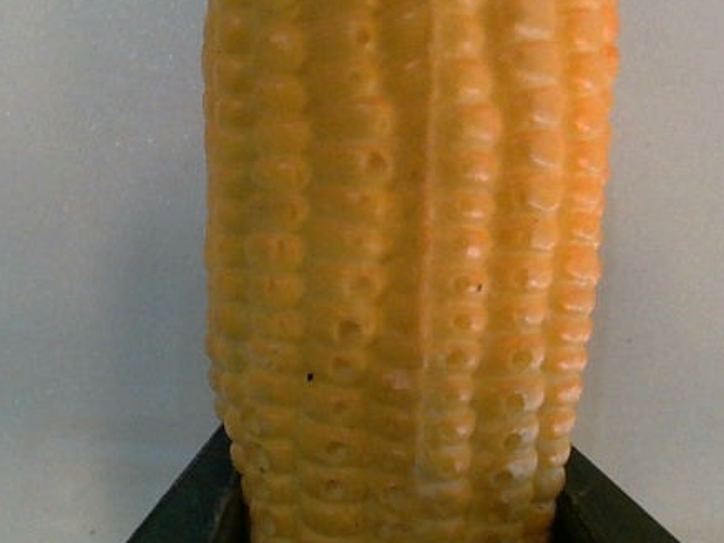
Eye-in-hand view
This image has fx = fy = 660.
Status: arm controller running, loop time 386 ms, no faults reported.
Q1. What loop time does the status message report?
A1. The reported loop time is 386 ms.

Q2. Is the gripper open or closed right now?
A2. The gripper is open, with its dark fingers spread apart on either side.

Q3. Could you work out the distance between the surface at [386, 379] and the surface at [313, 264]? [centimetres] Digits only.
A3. 1.4

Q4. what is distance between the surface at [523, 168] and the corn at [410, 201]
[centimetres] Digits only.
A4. 1.2

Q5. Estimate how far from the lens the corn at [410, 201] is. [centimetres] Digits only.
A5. 6.4

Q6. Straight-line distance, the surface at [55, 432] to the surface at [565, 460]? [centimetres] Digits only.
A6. 9.2

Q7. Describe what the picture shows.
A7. A yellow-orange ear of corn, which looks like a plastic toy with small holes in its kernels, stands out against a plain grey surface, with dark gripper fingers at the bottom edge.

